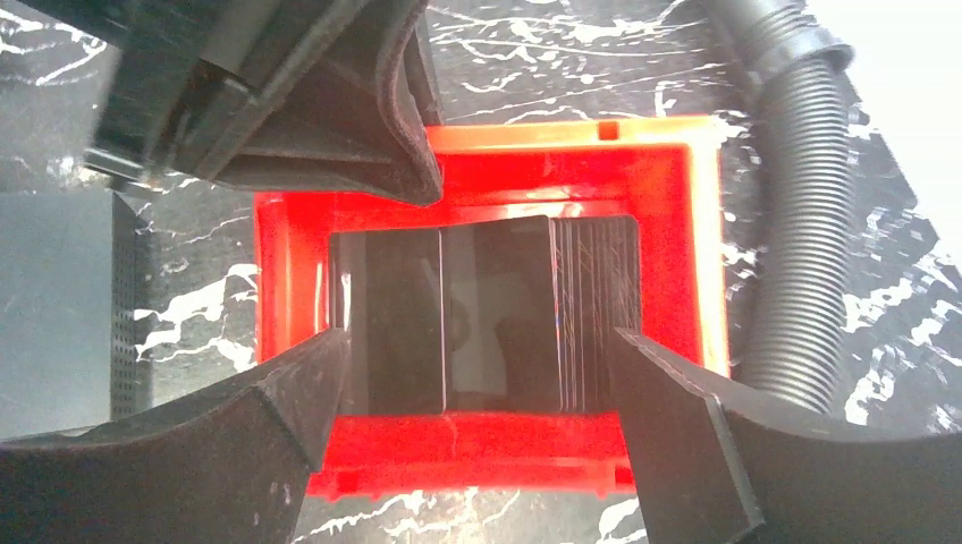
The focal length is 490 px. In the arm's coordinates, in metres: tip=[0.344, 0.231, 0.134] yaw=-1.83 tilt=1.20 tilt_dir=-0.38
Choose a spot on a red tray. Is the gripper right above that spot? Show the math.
Red tray: pixel (632, 167)
Going straight down, the gripper lands at: (430, 369)
Gap right in the picture ≈ 0.057 m
Gap up in the picture ≈ 0.064 m
Picture right, in the arm's axes = (cos(yaw), sin(yaw)) = (cos(-1.83), sin(-1.83)) = (-0.256, -0.967)
Picture up, in the arm's axes = (-sin(yaw), cos(yaw)) = (0.967, -0.256)
Move = gap right × picture right + gap up × picture up = 0.057 × (-0.256, -0.967) + 0.064 × (0.967, -0.256) = (0.047, -0.072) m
Target = tip + move = (0.344, 0.231) + (0.047, -0.072) = (0.391, 0.159) m
Length of the move = √(0.047² + (-0.072)²) = 0.086 m
Lined up (within 0.02 m)? 0.086 ≥ 0.02, so no
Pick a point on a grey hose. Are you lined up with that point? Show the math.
Grey hose: pixel (793, 59)
Going straight down, the gripper lands at: (430, 369)
Gap right in the picture ≈ 0.231 m
Gap up in the picture ≈ 0.202 m
Picture right, in the arm's axes = (cos(yaw), sin(yaw)) = (cos(-1.83), sin(-1.83)) = (-0.256, -0.967)
Picture up, in the arm's axes = (-sin(yaw), cos(yaw)) = (0.967, -0.256)
Move = gap right × picture right + gap up × picture up = 0.231 × (-0.256, -0.967) + 0.202 × (0.967, -0.256) = (0.136, -0.275) m
Target = tip + move = (0.344, 0.231) + (0.136, -0.275) = (0.480, -0.044) m
Length of the move = √(0.136² + (-0.275)²) = 0.307 m
Lined up (within 0.02 m)? 0.307 ≥ 0.02, so no
